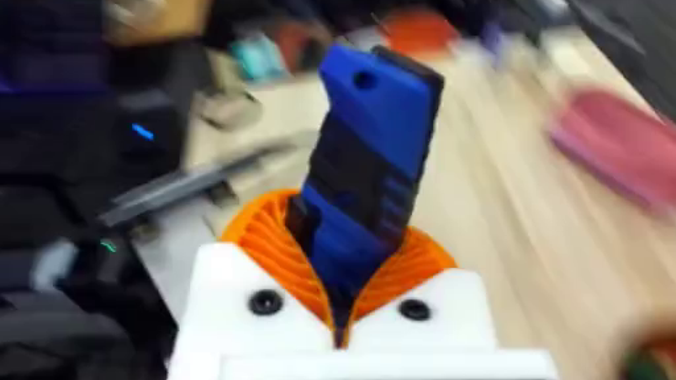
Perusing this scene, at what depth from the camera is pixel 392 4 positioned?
262.9 cm

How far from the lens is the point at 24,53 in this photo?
96.9 cm

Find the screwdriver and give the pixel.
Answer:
(365, 166)

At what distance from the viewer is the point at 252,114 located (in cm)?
89.6

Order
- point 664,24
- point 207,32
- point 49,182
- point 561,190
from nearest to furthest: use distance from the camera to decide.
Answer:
point 561,190
point 49,182
point 207,32
point 664,24

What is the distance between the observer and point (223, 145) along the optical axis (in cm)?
85.0

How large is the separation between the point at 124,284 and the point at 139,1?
1.18m

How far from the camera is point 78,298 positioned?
46.2cm

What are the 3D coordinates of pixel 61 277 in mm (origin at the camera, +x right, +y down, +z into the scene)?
(-261, 83, 451)

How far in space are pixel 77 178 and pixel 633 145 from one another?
2.862ft

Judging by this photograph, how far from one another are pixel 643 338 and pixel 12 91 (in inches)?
45.23

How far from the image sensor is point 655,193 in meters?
0.64

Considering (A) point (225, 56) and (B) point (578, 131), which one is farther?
(A) point (225, 56)

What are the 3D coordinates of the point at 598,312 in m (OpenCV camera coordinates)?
(0.306, 0.143, 0.583)

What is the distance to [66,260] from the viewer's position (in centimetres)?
46.2

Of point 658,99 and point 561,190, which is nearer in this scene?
point 561,190

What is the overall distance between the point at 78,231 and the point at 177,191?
7.17 inches

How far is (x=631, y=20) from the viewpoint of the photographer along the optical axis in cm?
243.3
